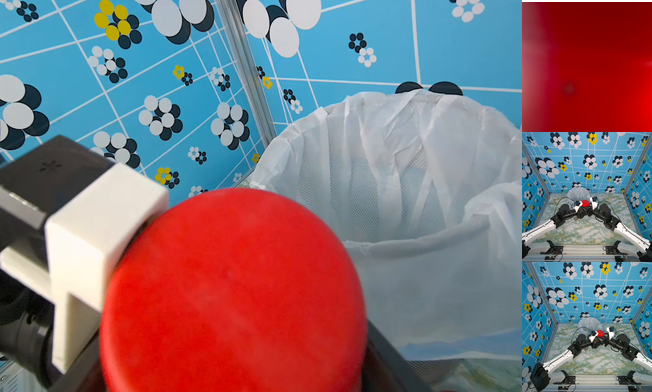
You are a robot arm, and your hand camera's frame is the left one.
Is the separation between the red-lidded jar seen at column 230, row 301 and the tool tip below 20 mm?
A: Yes
B: No
B
